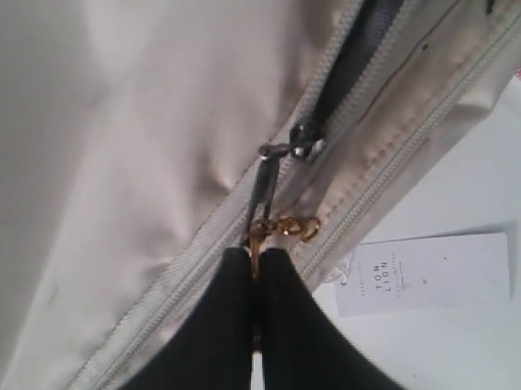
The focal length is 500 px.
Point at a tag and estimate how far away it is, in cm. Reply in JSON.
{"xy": [447, 271], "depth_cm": 31.9}
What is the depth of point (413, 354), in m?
0.330
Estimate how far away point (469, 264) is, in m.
0.317
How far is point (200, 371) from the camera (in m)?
0.070
